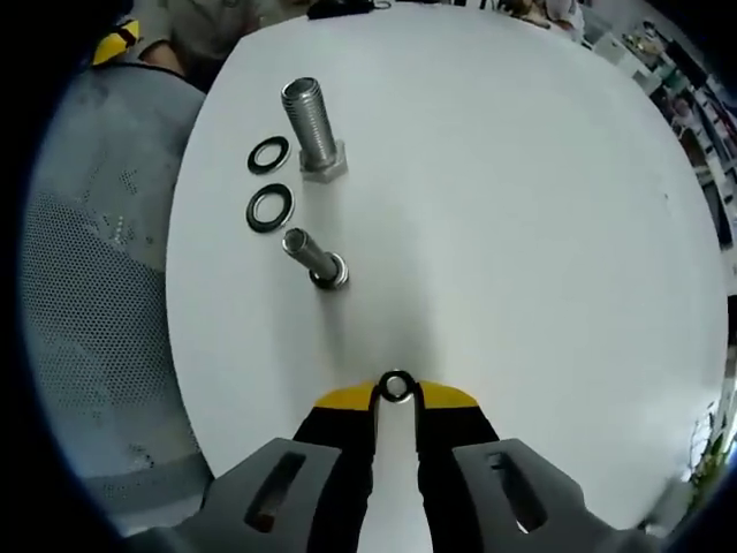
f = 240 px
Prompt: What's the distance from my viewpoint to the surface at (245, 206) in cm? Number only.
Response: 14.7

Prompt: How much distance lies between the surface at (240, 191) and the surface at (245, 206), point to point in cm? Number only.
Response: 1.6

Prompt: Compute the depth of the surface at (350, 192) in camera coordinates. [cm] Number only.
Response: 14.5

